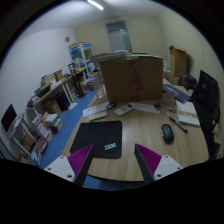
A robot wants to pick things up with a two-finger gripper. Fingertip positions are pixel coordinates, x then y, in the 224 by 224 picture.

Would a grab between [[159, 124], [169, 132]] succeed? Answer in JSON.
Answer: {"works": false, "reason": "finger_hits_object"}

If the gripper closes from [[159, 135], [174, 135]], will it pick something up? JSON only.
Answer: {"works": true}

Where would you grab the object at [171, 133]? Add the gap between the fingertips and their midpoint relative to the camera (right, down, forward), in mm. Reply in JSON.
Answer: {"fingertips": [[158, 135], [173, 131]], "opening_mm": 89, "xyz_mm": [260, 104, 350]}

